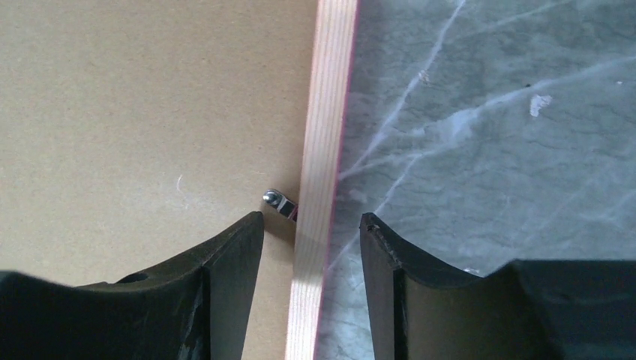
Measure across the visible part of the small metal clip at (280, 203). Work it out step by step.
Real size ≈ 1.9 cm
Edges: (265, 192), (296, 214)
Size in the image = sqrt((296 - 265)^2 + (214 - 192)^2) = 38 px
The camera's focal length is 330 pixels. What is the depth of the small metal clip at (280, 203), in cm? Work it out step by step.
Distance = focal length * real size / size in the image = 330 * 1.9 / 38 = 16.5 cm
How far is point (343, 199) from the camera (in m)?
0.158
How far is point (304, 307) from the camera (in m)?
0.168
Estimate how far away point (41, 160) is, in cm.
17.3
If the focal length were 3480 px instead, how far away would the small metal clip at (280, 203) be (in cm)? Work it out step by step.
Distance = focal length * real size / size in the image = 3480 * 1.9 / 38 = 174.0 cm
